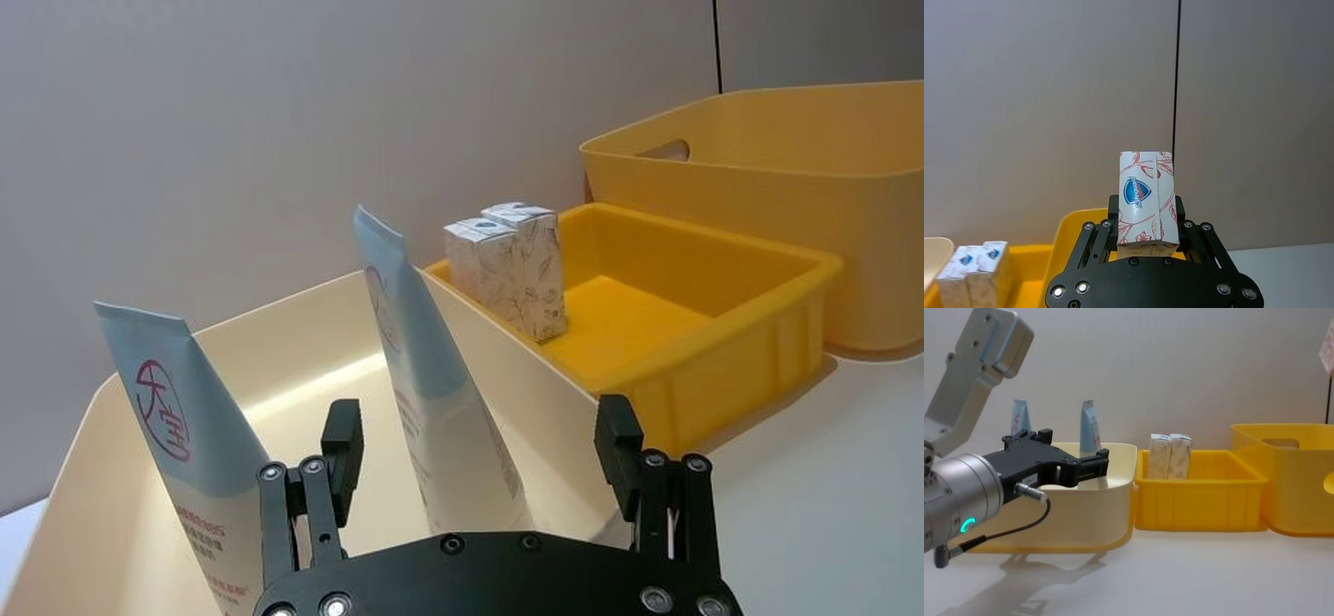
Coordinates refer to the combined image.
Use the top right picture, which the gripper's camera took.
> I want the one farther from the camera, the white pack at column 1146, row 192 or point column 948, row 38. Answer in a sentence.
That's point column 948, row 38.
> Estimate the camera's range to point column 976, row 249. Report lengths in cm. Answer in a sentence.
I'd say 37.5 centimetres.
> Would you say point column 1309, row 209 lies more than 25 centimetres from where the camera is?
yes
